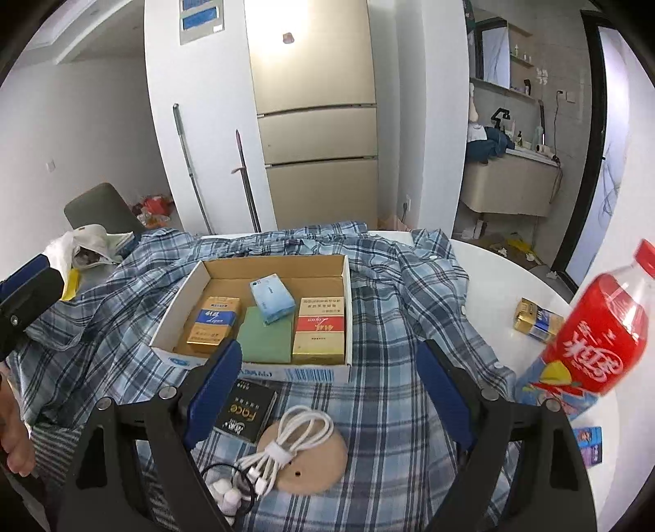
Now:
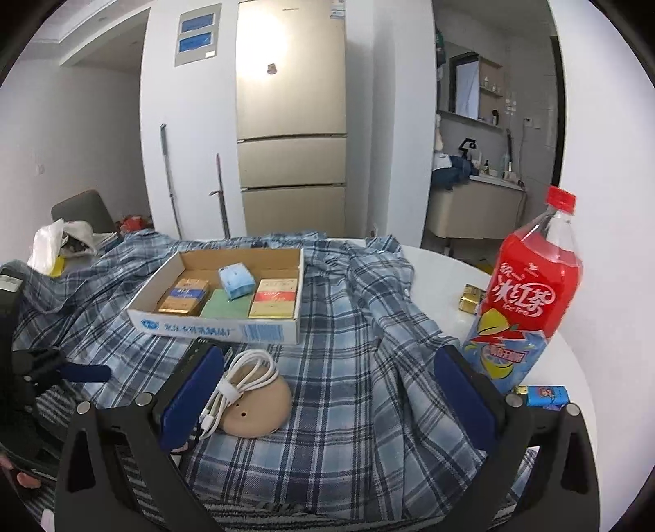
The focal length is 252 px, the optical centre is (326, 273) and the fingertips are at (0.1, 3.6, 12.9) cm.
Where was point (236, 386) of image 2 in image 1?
[289, 450]
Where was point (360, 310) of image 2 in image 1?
[416, 337]
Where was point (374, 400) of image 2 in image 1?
[430, 449]
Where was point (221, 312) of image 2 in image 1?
[260, 349]
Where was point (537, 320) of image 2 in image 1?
[599, 384]
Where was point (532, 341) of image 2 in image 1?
[589, 400]
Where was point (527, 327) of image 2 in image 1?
[588, 388]
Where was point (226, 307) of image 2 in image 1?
[264, 339]
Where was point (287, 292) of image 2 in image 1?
[334, 318]
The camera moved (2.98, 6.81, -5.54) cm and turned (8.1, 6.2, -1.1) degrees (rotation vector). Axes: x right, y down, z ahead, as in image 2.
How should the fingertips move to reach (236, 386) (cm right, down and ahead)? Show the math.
Same point in image 1: (289, 450)
Lens distortion: too large to triangulate
Depth by eye ≈ 20.0 cm
Right of the camera ≈ -8.1 cm
Down from the camera ≈ 10.2 cm
From the fingertips = (right, down, depth) - fingertips = (-8.1, 10.2, 20.0) - (0.1, 3.6, 12.9) = (-8.2, 6.6, 7.1) cm
Is that point where the fingertips would close? no
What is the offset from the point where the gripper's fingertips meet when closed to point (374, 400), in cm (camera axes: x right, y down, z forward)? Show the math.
Same point in image 1: (430, 449)
Lens distortion: too large to triangulate
Depth by eye ≈ 21.3 cm
Right of the camera ≈ 4.5 cm
Down from the camera ≈ 11.9 cm
From the fingertips = (right, down, depth) - fingertips = (4.5, 11.9, 21.3) - (0.1, 3.6, 12.9) = (4.4, 8.3, 8.4) cm
Is that point where the fingertips would close? no
